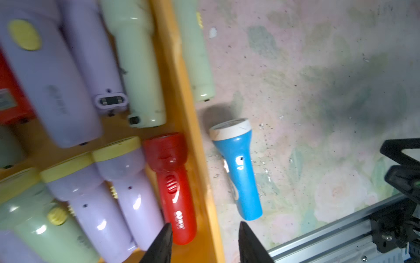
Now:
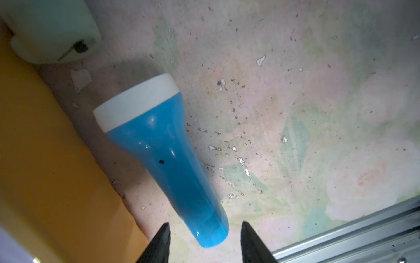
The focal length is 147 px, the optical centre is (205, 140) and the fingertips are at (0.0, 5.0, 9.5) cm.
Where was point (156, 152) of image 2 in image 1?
[235, 157]
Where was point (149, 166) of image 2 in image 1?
[230, 164]
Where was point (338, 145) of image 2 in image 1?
[319, 168]
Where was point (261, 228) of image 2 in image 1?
[274, 222]
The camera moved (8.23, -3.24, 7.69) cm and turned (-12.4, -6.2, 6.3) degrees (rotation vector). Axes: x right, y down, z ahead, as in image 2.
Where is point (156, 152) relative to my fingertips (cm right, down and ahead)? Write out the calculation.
In image 1: (235, 157)
Lens distortion: small
With the camera's turn undone = (235, 157) rotated by (12.4, 6.2, -6.3) degrees = (252, 121)
Parallax in x = 252 - 156 = 96 px
Pixels from centre = 252 - 205 = 47 px
Depth = (focal length × move right - pixels from centre × move ahead) / parallax = (147 × 8.23 - 47 × 7.69) / 96 = (1209.81 - 361.43) / 96 = 848.38 / 96 = 8.8 cm
Right of the camera = (x - centre x) × depth / focal length = (156 - 205) × 8.8 / 147 = -2.9 cm
Down from the camera = (y - centre y) × depth / focal length = (152 - 140) × 8.8 / 147 = 0.7 cm
From the fingertips = (right, down, depth) - fingertips = (-2.9, 0.7, 8.8) - (0.0, 5.0, 9.5) = (-2.9, -4.3, -0.7) cm
Would closing now pinch that exact spot? no
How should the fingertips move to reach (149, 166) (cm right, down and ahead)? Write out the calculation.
In image 1: (230, 164)
Lens distortion: small
With the camera's turn undone = (230, 164) rotated by (12.4, 6.2, -6.3) degrees = (247, 128)
Parallax in x = 247 - 149 = 98 px
Pixels from centre = 247 - 205 = 42 px
Depth = (focal length × move right - pixels from centre × move ahead) / parallax = (147 × 8.23 - 42 × 7.69) / 98 = (1209.81 - 322.98) / 98 = 886.83 / 98 = 9.0 cm
Right of the camera = (x - centre x) × depth / focal length = (149 - 205) × 9.0 / 147 = -3.4 cm
Down from the camera = (y - centre y) × depth / focal length = (166 - 140) × 9.0 / 147 = 1.6 cm
From the fingertips = (right, down, depth) - fingertips = (-3.4, 1.6, 9.0) - (0.0, 5.0, 9.5) = (-3.4, -3.4, -0.5) cm
Would closing now pinch that exact spot? no
